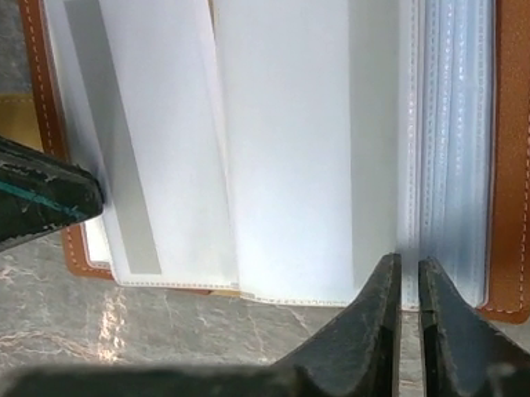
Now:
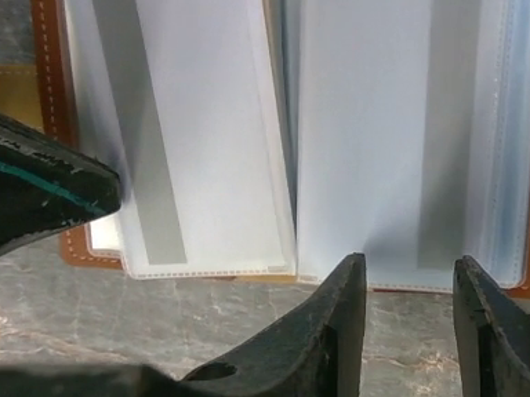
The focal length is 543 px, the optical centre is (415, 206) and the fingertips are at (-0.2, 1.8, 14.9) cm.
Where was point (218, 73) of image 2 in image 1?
[175, 94]
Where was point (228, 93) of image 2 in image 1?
[184, 112]
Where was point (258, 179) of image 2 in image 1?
[214, 196]
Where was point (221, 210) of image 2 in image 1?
[187, 224]
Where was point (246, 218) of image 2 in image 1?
[209, 233]
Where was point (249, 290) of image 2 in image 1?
[229, 303]
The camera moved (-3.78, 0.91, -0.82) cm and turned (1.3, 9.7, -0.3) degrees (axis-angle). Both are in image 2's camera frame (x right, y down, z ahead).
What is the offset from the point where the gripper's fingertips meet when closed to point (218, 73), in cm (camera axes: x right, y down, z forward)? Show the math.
Match in image 1: (175, 94)
Lens distortion: small
Corrected for the turn = (175, 94) rotated by (-1.3, -9.7, 0.3) degrees = (57, 95)
Disparity in x = 57 - 218 = -161 px
Pixels from centre = 57 - 415 = -358 px
Depth = (focal length × move right - pixels from centre × move ahead) / disparity = (543 × (-3.78) - (-358) × (-0.82)) / (-161) = (-2052.54 - 293.56) / (-161) = -2346.1 / (-161) = 14.6 cm
Right of the camera = (x - centre x) × depth / focal length = (218 - 415) × 14.6 / 543 = -5.3 cm
Down from the camera = (y - centre y) × depth / focal length = (73 - 206) × 14.6 / 543 = -3.6 cm
Offset = (right, down, depth) - fingertips = (-5.3, -3.6, 14.6) - (-0.2, 1.8, 14.9) = (-5.1, -5.4, -0.3) cm
Between the fingers? no
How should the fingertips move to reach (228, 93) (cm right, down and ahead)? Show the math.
Match in image 1: (184, 112)
Lens distortion: small
Corrected for the turn = (184, 112) rotated by (-1.3, -9.7, 0.3) degrees = (68, 115)
Disparity in x = 68 - 228 = -160 px
Pixels from centre = 68 - 415 = -347 px
Depth = (focal length × move right - pixels from centre × move ahead) / disparity = (543 × (-3.78) - (-347) × (-0.82)) / (-160) = (-2052.54 - 284.54) / (-160) = -2337.08 / (-160) = 14.6 cm
Right of the camera = (x - centre x) × depth / focal length = (228 - 415) × 14.6 / 543 = -5.0 cm
Down from the camera = (y - centre y) × depth / focal length = (93 - 206) × 14.6 / 543 = -3.0 cm
Offset = (right, down, depth) - fingertips = (-5.0, -3.0, 14.6) - (-0.2, 1.8, 14.9) = (-4.8, -4.8, -0.3) cm
Between the fingers? no
